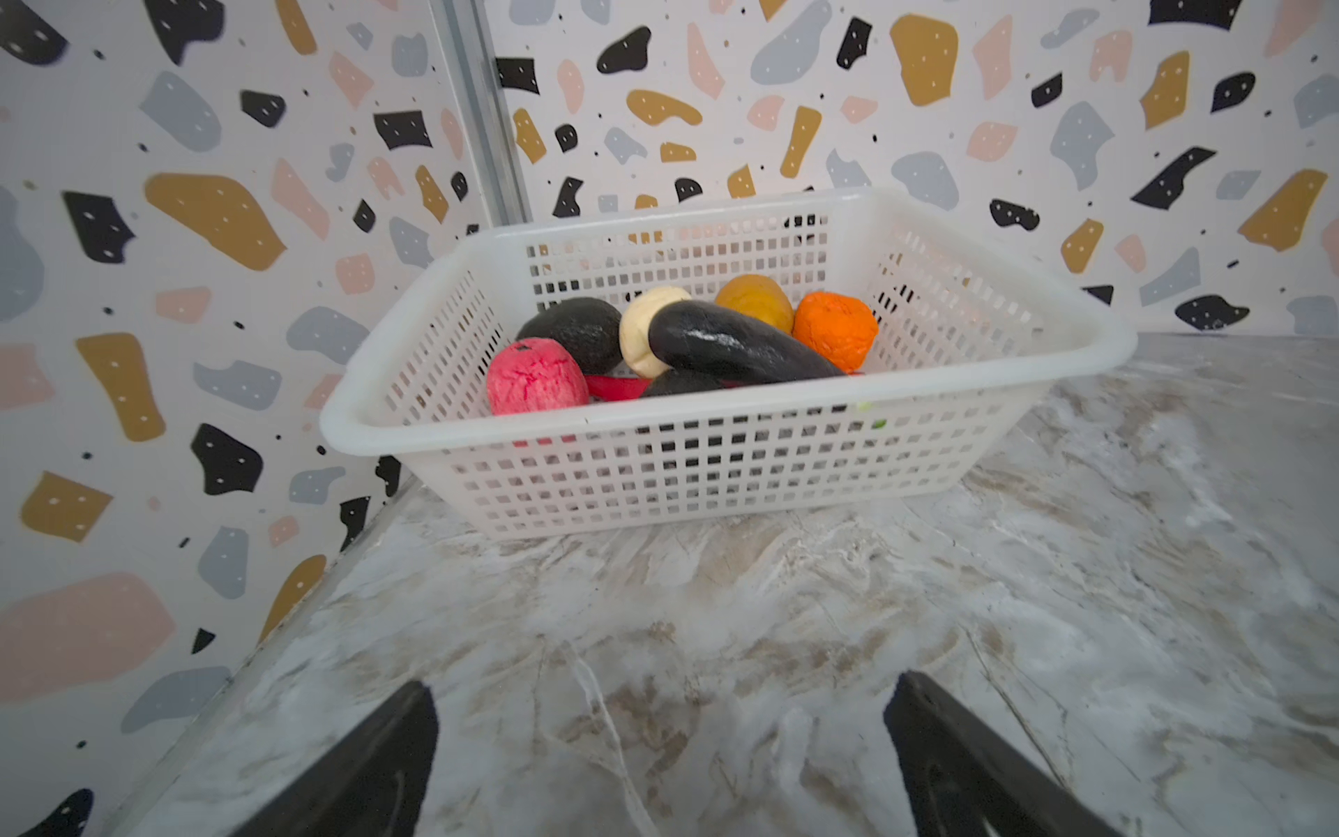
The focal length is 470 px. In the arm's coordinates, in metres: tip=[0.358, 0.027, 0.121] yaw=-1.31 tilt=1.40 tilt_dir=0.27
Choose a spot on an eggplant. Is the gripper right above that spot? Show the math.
Eggplant: at (732, 348)
Going straight down, the gripper lands: below the image
Error right in the image ≈ 0.044 m
Error up in the image ≈ 0.212 m
Image right, in the arm's axes = (cos(yaw), sin(yaw)) = (cos(-1.31), sin(-1.31)) = (0.258, -0.966)
Image up, in the arm's axes = (-sin(yaw), cos(yaw)) = (0.966, 0.258)
Move = error right × image right + error up × image up = 0.044 × (0.258, -0.966) + 0.212 × (0.966, 0.258) = (0.216, 0.012) m
New position = tip + move = (0.358, 0.027) + (0.216, 0.012) = (0.574, 0.039) m
Distance to move = √(0.216² + 0.012²) = 0.216 m
Lined up (within 0.02 m)? 0.216 ≥ 0.02, so no
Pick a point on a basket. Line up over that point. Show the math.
Basket: at (725, 413)
Going straight down, the gripper lands: below the image
Error right in the image ≈ 0.027 m
Error up in the image ≈ 0.109 m
Image right, in the arm's axes = (cos(yaw), sin(yaw)) = (cos(-1.31), sin(-1.31)) = (0.258, -0.966)
Image up, in the arm's axes = (-sin(yaw), cos(yaw)) = (0.966, 0.258)
Move = error right × image right + error up × image up = 0.027 × (0.258, -0.966) + 0.109 × (0.966, 0.258) = (0.112, 0.002) m
New position = tip + move = (0.358, 0.027) + (0.112, 0.002) = (0.470, 0.029) m
Distance to move = √(0.112² + 0.002²) = 0.112 m
Lined up before moving (within 0.02 m)? 0.112 ≥ 0.02, so no
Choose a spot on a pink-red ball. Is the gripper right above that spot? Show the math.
Pink-red ball: at (535, 376)
Going straight down, the gripper lands: below the image
Error right in the image ≈ -0.080 m
Error up in the image ≈ 0.219 m
Image right, in the arm's axes = (cos(yaw), sin(yaw)) = (cos(-1.31), sin(-1.31)) = (0.258, -0.966)
Image up, in the arm's axes = (-sin(yaw), cos(yaw)) = (0.966, 0.258)
Move = error right × image right + error up × image up = -0.080 × (0.258, -0.966) + 0.219 × (0.966, 0.258) = (0.191, 0.134) m
New position = tip + move = (0.358, 0.027) + (0.191, 0.134) = (0.549, 0.161) m
Distance to move = √(0.191² + 0.134²) = 0.233 m
Lined up (within 0.02 m)? 0.233 ≥ 0.02, so no
